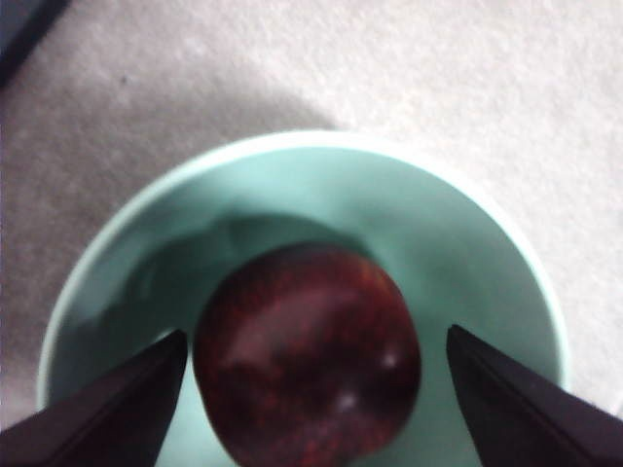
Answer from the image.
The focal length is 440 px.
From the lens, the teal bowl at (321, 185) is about 12.5 centimetres away.
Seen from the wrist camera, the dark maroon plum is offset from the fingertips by 0.4 centimetres to the left.
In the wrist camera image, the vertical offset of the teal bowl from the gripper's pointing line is 4.0 centimetres up.
